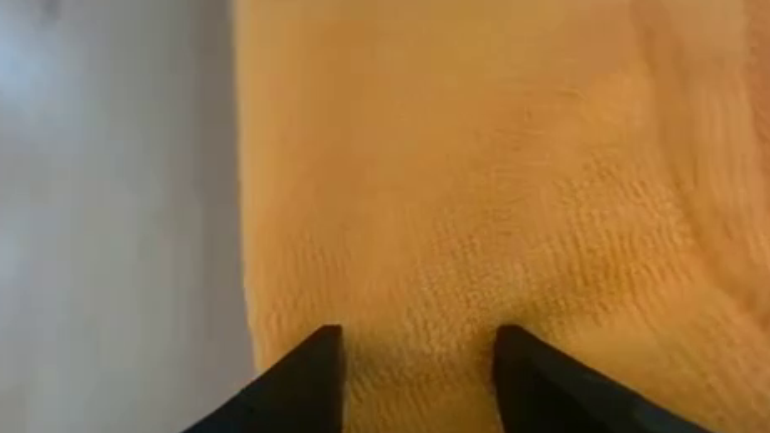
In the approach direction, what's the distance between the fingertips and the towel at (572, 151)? Roughly 0.9 inches.
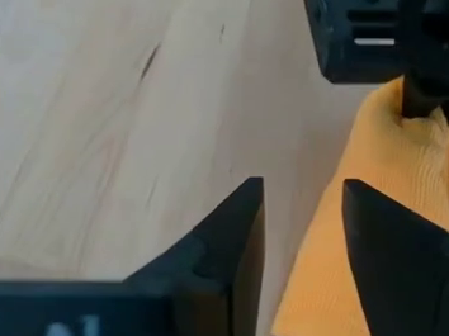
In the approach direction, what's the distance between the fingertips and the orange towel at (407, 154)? Roughly 4.4 inches.
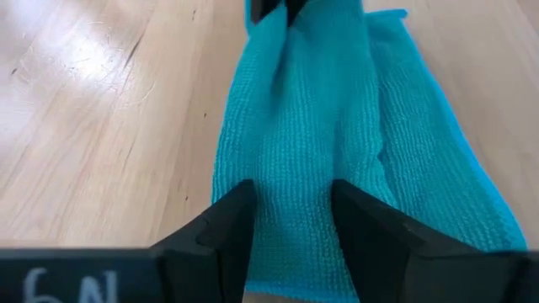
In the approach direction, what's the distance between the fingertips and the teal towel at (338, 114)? Roughly 1.4 inches.
